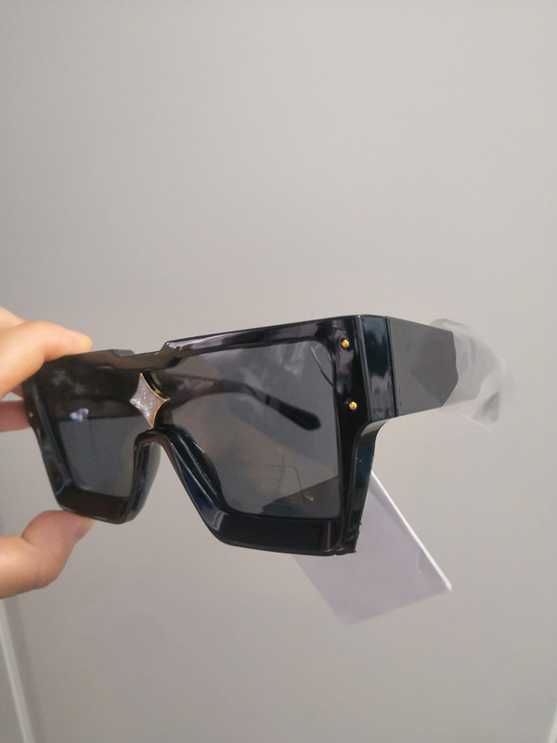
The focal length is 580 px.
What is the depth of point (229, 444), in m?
0.196
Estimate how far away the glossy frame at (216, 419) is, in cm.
22.3
